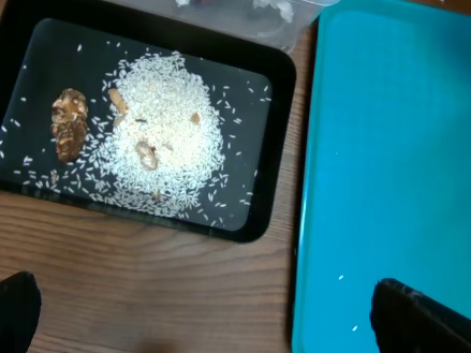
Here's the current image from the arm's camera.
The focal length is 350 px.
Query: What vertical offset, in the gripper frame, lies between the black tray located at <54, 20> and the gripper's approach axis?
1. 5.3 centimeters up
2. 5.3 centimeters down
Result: 1.
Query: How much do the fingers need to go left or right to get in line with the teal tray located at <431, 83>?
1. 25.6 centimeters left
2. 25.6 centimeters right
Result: 2.
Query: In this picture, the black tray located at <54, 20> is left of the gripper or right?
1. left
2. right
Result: 1.
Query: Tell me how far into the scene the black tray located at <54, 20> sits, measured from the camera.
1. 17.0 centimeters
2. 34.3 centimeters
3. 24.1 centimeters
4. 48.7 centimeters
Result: 2.
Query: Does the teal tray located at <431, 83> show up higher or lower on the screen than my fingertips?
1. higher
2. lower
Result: 1.
